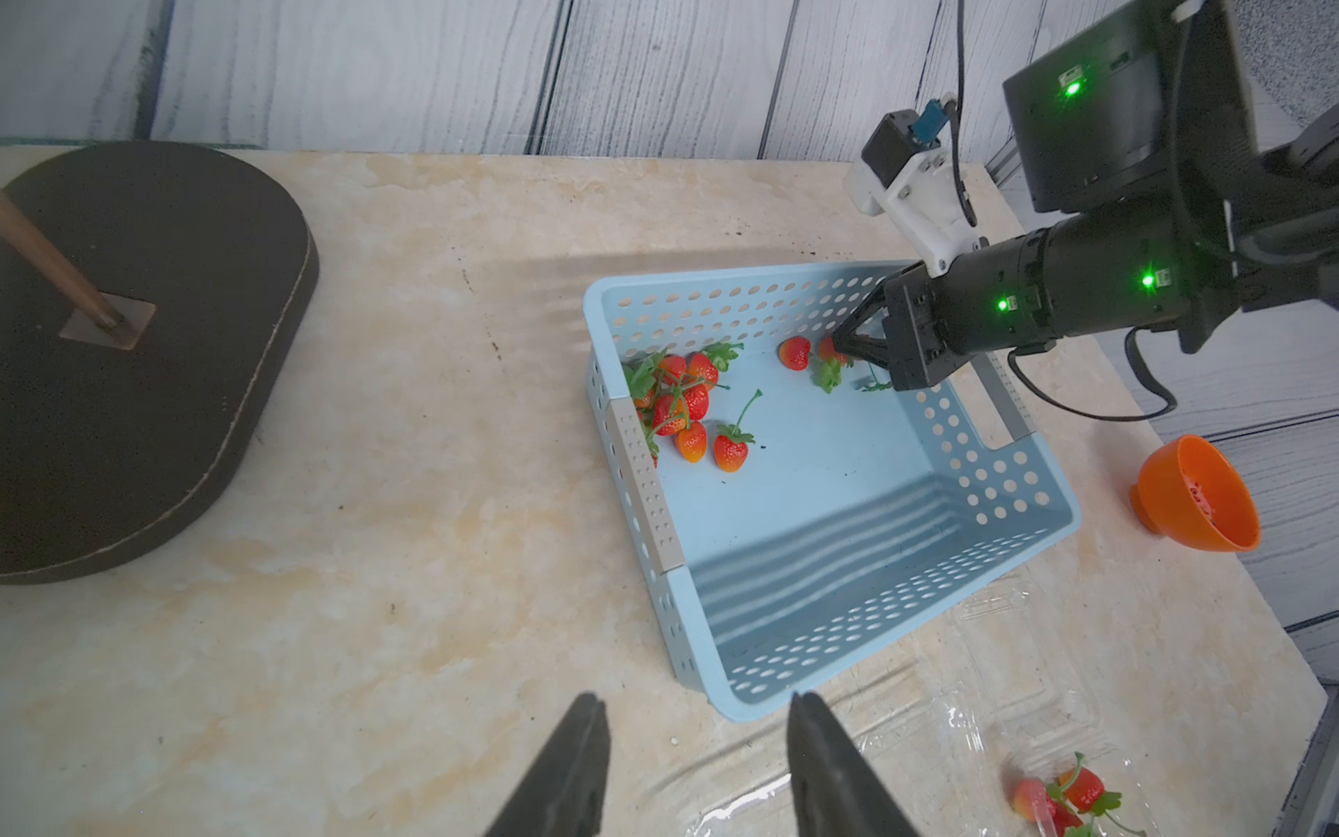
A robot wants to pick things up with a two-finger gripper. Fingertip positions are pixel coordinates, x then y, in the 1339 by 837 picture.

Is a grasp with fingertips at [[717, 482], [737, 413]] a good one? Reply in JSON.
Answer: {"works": true}

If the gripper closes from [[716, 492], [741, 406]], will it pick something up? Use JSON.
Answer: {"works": true}

